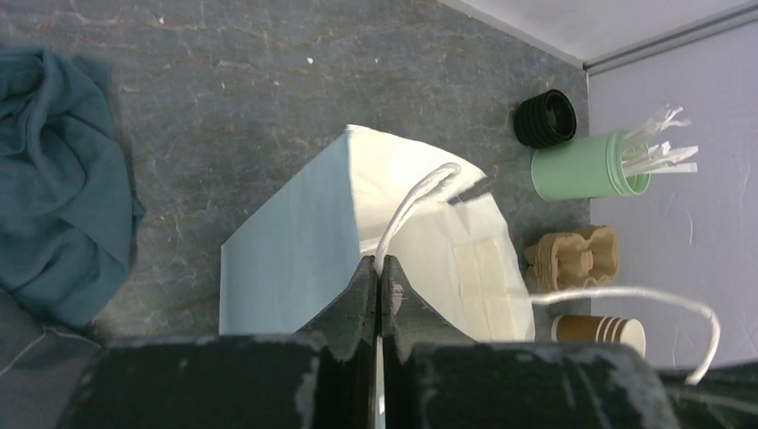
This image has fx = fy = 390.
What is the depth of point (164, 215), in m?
0.38
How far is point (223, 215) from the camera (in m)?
0.41
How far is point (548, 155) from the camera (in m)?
0.68
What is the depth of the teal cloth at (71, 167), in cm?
30.9
